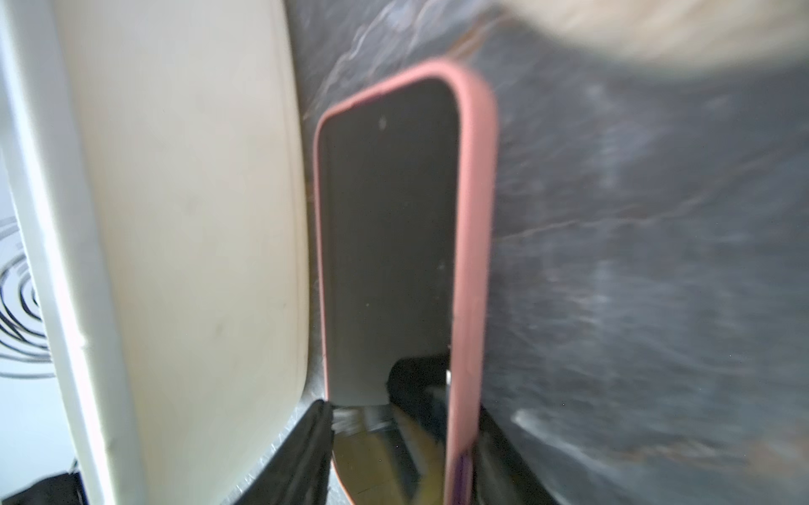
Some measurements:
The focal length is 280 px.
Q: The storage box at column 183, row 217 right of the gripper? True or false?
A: False.
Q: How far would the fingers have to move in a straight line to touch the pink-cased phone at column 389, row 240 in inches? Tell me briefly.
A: That's about 2.1 inches.
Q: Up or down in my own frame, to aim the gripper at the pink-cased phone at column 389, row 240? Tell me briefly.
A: It's up.
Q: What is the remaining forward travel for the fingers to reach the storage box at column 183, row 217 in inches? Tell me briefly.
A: 0.4 inches from the fingertips.
